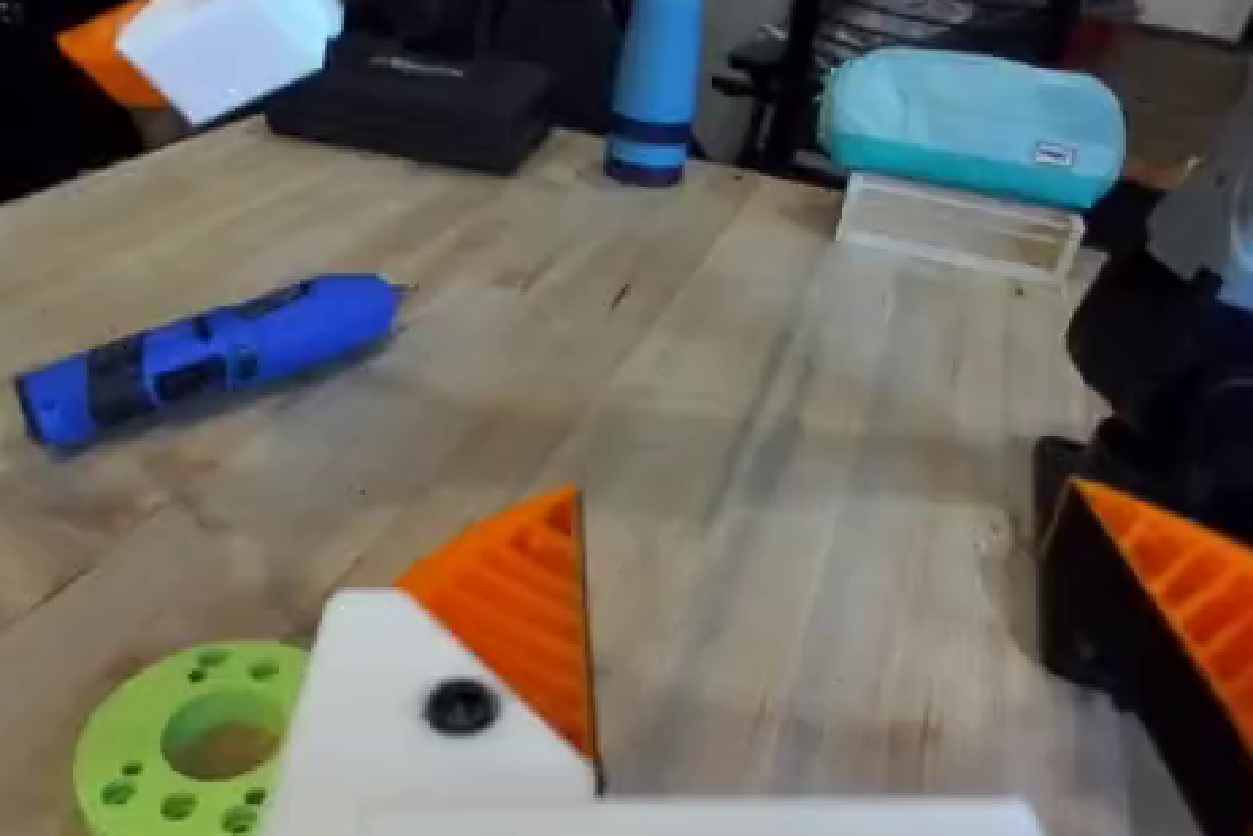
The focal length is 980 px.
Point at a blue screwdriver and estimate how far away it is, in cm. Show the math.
Pixel: (288, 334)
Endpoints: (26, 417), (401, 292)
Apparent span = sqrt((401 - 26)**2 + (417 - 292)**2) = 395 px
True span ~ 20.3 cm
Distance = focal length * true span / apparent span = 980 * 20.3 / 395 = 50.4 cm
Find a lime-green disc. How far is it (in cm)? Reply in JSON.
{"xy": [174, 813], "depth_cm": 30.4}
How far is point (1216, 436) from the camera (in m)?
0.406
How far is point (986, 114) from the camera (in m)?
0.772
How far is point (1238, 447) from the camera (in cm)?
40.8
